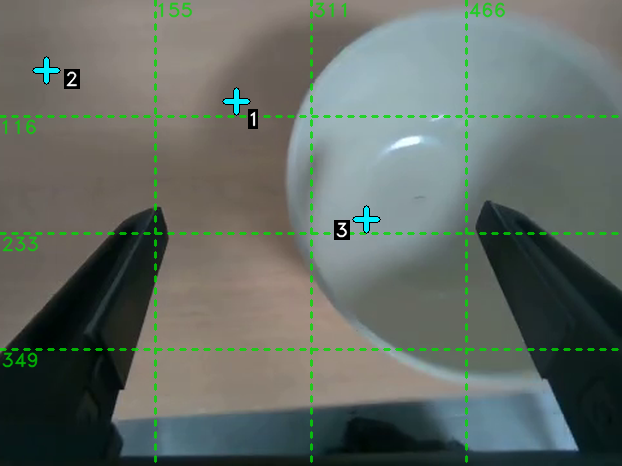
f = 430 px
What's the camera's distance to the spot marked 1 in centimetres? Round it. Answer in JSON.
{"estimate_cm": 24}
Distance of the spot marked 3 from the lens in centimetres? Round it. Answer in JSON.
{"estimate_cm": 23}
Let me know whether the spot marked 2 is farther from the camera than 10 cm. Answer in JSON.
{"estimate": true}
